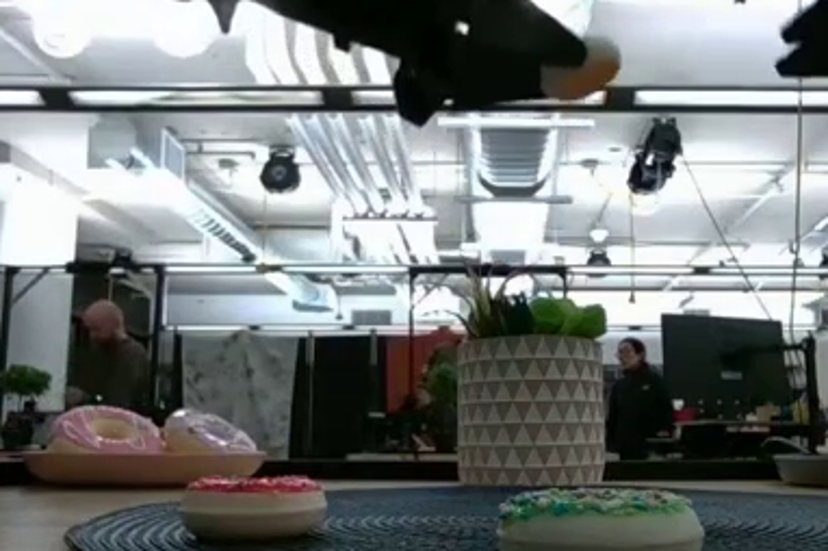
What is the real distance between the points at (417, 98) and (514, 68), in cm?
7.0
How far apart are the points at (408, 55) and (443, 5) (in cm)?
7.2
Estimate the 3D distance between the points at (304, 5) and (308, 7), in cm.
0.3
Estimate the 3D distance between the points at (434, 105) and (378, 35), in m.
0.077
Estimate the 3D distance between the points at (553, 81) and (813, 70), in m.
0.163
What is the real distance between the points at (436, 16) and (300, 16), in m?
0.099
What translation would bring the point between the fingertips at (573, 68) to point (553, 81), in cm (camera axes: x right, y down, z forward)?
-1.1, 0.1, 1.7
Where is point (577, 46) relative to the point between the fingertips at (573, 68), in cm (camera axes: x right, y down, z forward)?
0.0, -0.3, -2.4
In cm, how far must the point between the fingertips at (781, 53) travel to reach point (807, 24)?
2.4
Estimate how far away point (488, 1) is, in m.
0.397
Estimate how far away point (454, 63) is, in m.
0.455
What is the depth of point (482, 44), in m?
0.389
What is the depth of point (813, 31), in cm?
41.2
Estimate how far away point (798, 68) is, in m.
0.446
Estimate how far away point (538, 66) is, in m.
0.453
